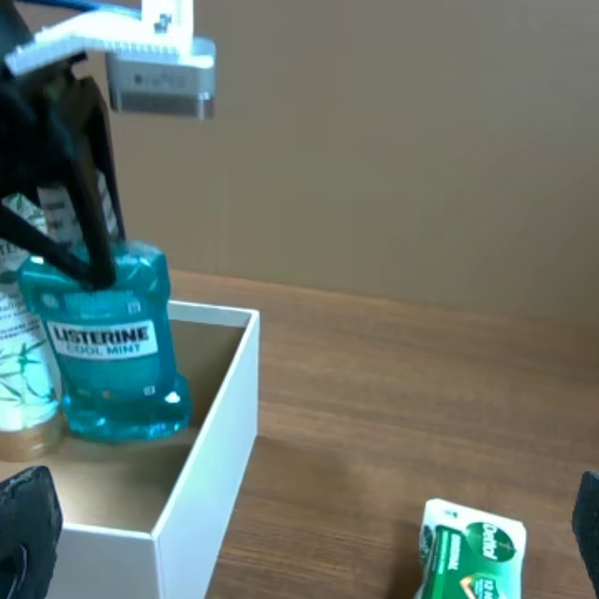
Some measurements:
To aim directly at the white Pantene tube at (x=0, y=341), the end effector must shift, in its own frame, down.
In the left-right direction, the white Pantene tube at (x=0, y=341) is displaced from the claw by 7.7 inches to the left.
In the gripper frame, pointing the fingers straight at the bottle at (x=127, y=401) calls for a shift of 4.9 inches to the left and 4.7 inches down.
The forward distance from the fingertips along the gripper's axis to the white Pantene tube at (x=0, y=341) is 7.9 inches.
